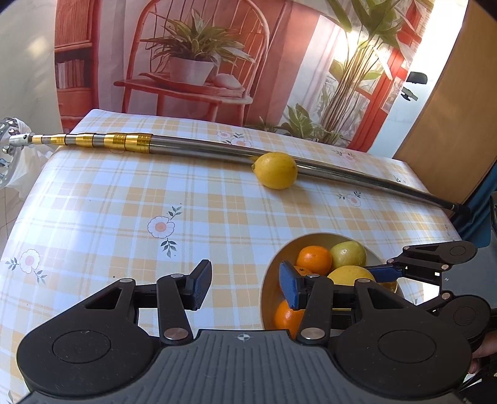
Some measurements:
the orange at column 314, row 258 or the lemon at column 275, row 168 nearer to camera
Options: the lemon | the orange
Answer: the orange
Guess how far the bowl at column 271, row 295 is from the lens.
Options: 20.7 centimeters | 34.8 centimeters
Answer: 20.7 centimeters
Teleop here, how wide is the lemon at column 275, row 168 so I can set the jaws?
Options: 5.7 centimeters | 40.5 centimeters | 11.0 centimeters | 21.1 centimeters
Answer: 5.7 centimeters
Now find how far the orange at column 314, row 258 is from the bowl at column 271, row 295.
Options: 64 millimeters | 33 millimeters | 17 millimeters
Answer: 64 millimeters
